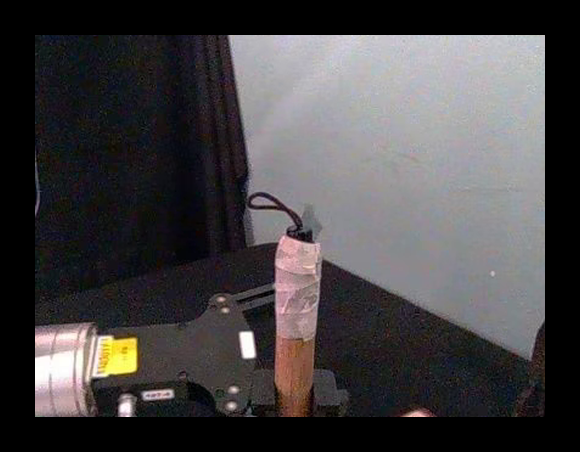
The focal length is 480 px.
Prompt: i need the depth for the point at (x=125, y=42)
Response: About 31.5 in

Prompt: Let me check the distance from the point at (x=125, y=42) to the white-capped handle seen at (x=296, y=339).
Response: About 31.3 in

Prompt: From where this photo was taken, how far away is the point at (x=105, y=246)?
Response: About 33.4 in

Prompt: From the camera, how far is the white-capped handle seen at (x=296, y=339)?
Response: About 5.4 in

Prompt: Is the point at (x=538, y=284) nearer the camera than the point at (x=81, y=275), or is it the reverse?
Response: The point at (x=538, y=284)

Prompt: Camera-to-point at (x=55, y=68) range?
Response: About 29.5 in

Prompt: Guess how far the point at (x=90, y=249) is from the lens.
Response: About 32.8 in

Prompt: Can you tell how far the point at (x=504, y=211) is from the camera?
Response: About 18.8 in

